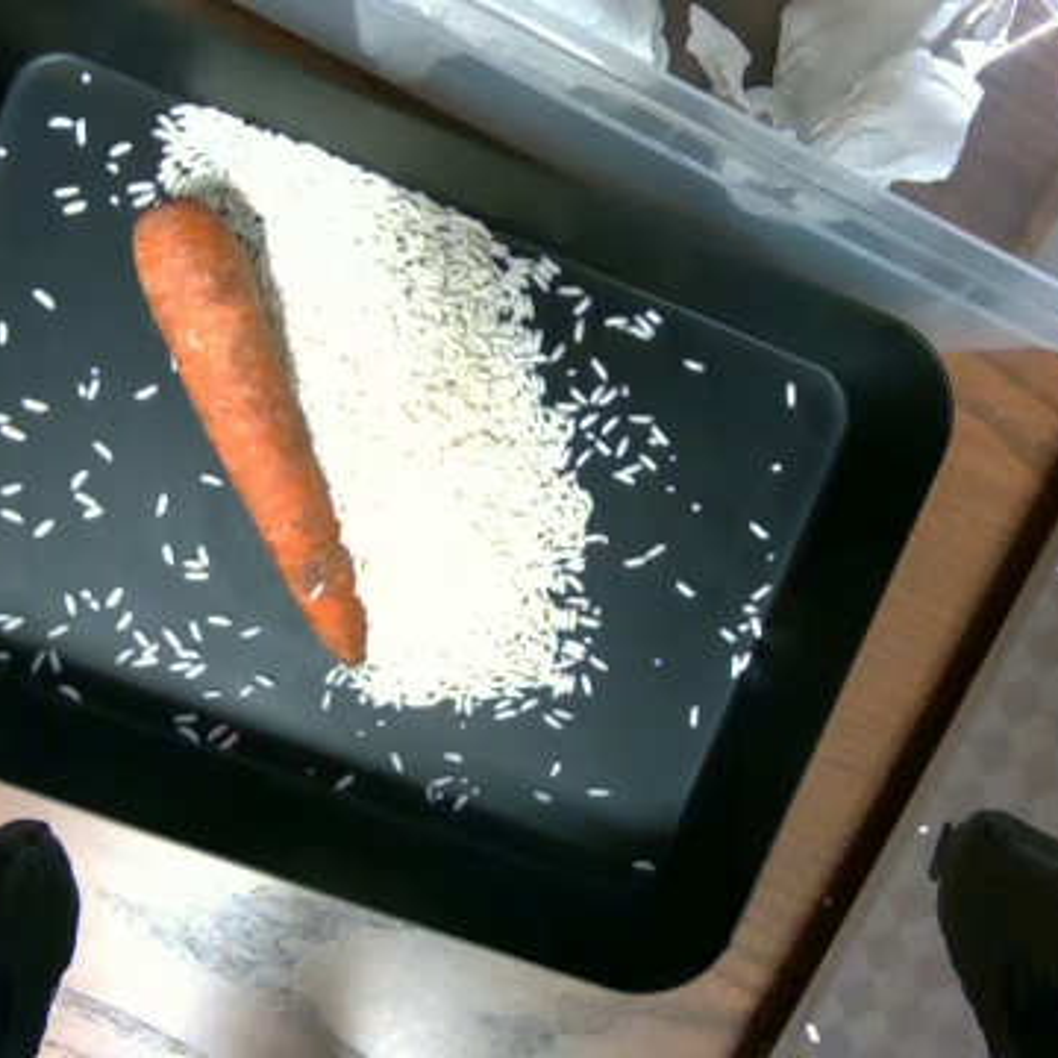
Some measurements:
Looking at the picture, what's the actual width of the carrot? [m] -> approx. 0.024 meters
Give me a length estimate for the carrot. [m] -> approx. 0.128 meters
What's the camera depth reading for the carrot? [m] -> approx. 0.235 meters
